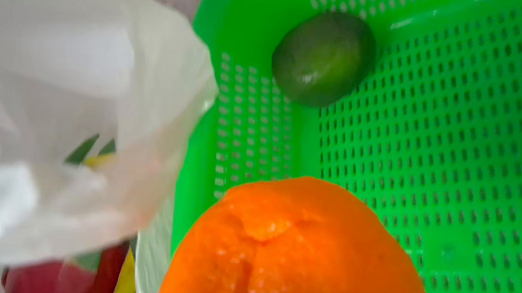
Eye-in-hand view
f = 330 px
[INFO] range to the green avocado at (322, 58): 22.2 cm
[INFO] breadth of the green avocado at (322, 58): 7.2 cm
